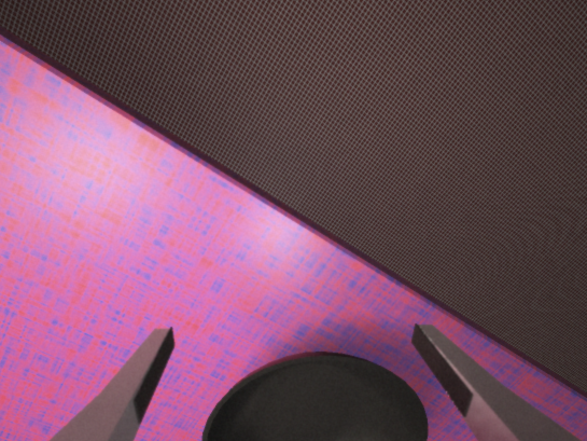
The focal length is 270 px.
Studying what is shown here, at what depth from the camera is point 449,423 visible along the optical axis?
0.20 m

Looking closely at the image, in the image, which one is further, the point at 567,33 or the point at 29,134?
the point at 567,33

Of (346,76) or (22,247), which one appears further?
(346,76)

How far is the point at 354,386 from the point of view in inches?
6.93

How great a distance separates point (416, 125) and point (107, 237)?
988mm

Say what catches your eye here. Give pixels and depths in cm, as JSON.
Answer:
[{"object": "bowl", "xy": [316, 428], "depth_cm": 18.2}]

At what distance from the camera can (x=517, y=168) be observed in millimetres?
1016

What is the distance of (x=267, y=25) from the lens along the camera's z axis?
2.667 ft

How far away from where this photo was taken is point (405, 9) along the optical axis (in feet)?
2.78

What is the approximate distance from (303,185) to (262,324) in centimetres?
80.2

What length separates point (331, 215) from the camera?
0.98 meters

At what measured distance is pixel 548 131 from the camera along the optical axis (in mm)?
994

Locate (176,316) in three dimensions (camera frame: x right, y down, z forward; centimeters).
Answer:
(-7.0, 5.7, 15.3)

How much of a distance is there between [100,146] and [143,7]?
0.90 metres

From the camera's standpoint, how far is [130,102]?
81.5 cm

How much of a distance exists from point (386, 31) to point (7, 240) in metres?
1.00

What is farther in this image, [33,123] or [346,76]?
[346,76]

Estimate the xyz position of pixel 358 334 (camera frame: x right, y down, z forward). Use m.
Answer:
(0.040, 0.072, 0.171)
